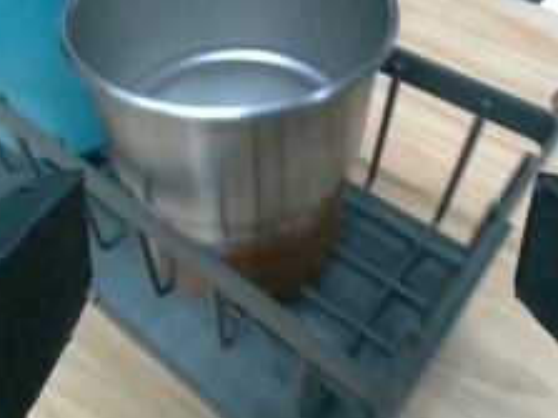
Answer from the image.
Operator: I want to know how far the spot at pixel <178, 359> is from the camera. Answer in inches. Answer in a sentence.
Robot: It's roughly 7.5 inches from the lens.
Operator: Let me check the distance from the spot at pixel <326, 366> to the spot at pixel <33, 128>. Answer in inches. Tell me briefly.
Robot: roughly 3.7 inches
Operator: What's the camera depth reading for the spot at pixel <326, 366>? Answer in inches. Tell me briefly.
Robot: 4.2 inches.
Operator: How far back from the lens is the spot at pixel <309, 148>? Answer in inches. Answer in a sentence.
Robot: It's about 4.7 inches away.
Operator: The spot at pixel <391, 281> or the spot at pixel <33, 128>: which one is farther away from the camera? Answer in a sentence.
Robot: The spot at pixel <391, 281> is more distant.
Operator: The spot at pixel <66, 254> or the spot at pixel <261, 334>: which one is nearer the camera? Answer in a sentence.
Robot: The spot at pixel <66, 254> is nearer.
